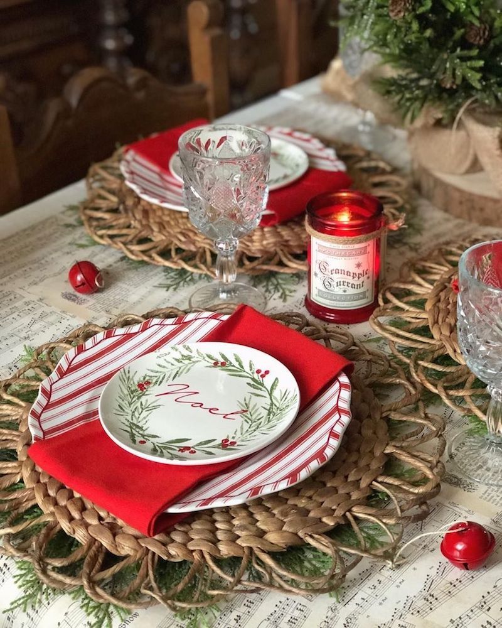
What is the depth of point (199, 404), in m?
0.724
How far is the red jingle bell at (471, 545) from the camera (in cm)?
60.2
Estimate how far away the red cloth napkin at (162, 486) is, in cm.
64.5
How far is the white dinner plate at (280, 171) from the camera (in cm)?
116.7
